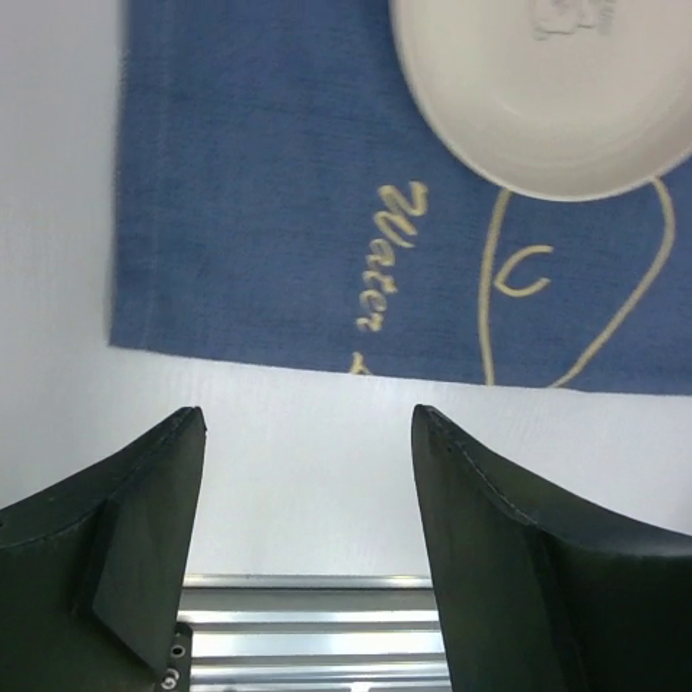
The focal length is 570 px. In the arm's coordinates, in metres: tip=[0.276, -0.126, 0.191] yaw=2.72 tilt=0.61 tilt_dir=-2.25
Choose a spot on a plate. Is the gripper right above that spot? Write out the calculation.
Plate: pixel (566, 100)
Where the gripper would land: (255, 298)
Error right in the picture ≈ 0.168 m
Error up in the picture ≈ 0.103 m
Picture right, in the arm's axes = (cos(yaw), sin(yaw)) = (cos(2.72), sin(2.72)) = (-0.912, 0.409)
Picture up, in the arm's axes = (-sin(yaw), cos(yaw)) = (-0.409, -0.912)
Move = error right * picture right + error up * picture up = 0.168 * (-0.912, 0.409) + 0.103 * (-0.409, -0.912) = (-0.195, -0.025) m
Target = tip + move = (0.276, -0.126) + (-0.195, -0.025) = (0.081, -0.151) m
Length of the move = sqrt((-0.195)^2 + (-0.025)^2) = 0.197 m
Lined up (within 0.02 m)? 0.197 >= 0.02, so no
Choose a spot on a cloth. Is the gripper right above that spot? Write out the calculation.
Cloth: pixel (303, 230)
Where the gripper would land: (255, 298)
Error right in the picture ≈ 0.027 m
Error up in the picture ≈ 0.036 m
Picture right, in the arm's axes = (cos(yaw), sin(yaw)) = (cos(2.72), sin(2.72)) = (-0.912, 0.409)
Picture up, in the arm's axes = (-sin(yaw), cos(yaw)) = (-0.409, -0.912)
Move = error right * picture right + error up * picture up = 0.027 * (-0.912, 0.409) + 0.036 * (-0.409, -0.912) = (-0.039, -0.022) m
Target = tip + move = (0.276, -0.126) + (-0.039, -0.022) = (0.237, -0.148) m
Length of the move = sqrt((-0.039)^2 + (-0.022)^2) = 0.045 m
Lined up (within 0.02 m)? 0.045 >= 0.02, so no
